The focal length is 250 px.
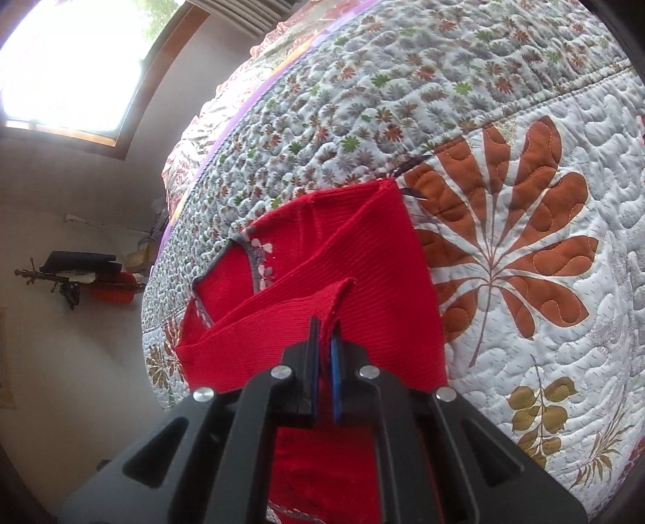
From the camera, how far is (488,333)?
0.445 ft

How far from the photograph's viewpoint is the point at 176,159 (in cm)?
107.8

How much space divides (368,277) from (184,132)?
55.65 inches

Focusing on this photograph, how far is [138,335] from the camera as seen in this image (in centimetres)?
182.7

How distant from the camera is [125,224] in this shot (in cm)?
205.7

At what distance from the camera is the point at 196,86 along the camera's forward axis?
1181 millimetres

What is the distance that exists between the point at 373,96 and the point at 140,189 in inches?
98.10

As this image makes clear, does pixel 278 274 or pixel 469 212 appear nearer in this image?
pixel 469 212

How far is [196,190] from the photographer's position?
333 mm

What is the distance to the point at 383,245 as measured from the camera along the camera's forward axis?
0.528 ft

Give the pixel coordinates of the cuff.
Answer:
[335,298]

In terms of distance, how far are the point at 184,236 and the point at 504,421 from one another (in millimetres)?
486

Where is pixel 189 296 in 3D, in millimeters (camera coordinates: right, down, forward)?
(-250, 59, 406)

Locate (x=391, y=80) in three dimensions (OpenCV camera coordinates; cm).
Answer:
(5.1, -13.9, 14.4)

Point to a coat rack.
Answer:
(76, 278)

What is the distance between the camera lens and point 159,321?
0.532 metres

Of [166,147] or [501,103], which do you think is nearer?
[501,103]
